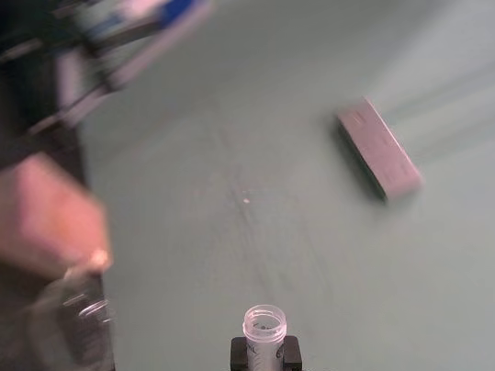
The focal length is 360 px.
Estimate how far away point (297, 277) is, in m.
0.778
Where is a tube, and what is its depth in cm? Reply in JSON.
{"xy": [264, 363], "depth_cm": 14.7}
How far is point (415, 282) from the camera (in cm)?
72.3
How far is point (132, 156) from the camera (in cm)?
100.3
